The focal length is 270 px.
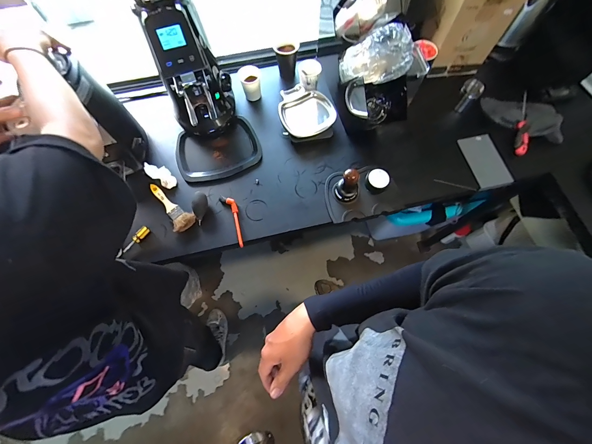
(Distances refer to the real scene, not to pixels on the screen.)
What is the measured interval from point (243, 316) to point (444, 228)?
1.25 m

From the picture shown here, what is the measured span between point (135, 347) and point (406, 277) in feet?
1.53

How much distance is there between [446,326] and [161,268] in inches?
23.24

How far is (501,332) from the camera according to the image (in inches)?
6.97

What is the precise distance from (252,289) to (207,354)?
19.68 inches

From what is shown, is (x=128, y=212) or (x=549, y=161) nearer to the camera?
(x=128, y=212)

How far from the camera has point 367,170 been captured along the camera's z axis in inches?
30.32

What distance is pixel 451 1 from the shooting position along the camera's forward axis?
70.8cm

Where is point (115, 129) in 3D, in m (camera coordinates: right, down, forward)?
(-0.470, -0.239, 0.703)

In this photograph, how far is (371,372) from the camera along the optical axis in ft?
0.82

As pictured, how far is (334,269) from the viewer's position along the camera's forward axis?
1.64m

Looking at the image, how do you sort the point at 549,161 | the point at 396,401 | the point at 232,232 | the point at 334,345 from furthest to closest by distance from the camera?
the point at 549,161 > the point at 232,232 > the point at 334,345 > the point at 396,401

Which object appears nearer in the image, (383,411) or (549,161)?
(383,411)

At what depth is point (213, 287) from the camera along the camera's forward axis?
1589 millimetres

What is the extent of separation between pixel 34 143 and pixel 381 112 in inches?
27.42

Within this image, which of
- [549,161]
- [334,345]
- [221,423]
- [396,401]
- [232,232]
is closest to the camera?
[396,401]

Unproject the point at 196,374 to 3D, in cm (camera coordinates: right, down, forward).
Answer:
(-52.2, 80.5, 142.3)

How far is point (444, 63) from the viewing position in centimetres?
84.4

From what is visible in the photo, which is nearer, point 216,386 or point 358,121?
point 358,121

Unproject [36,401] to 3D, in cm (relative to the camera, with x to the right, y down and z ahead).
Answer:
(-31.3, 21.6, 32.6)

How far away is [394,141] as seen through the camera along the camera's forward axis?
761 millimetres

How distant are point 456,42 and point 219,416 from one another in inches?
71.49

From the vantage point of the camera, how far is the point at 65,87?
17.97 inches
